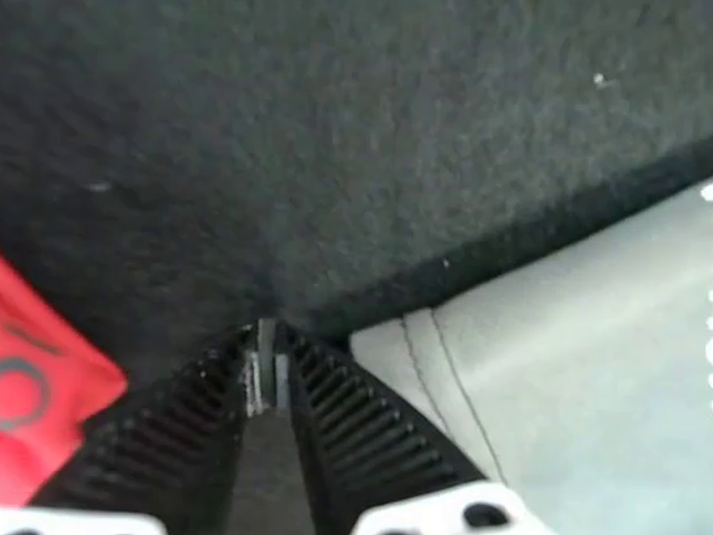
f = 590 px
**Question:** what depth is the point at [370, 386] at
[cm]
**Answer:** 10 cm.

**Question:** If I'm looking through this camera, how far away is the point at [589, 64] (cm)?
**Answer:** 10 cm.

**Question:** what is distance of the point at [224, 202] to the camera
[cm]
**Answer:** 11 cm.

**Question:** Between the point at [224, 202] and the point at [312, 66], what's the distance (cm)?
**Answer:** 3 cm.

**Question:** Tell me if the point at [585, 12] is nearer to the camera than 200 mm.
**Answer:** Yes.

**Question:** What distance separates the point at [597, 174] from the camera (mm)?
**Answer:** 115 mm.

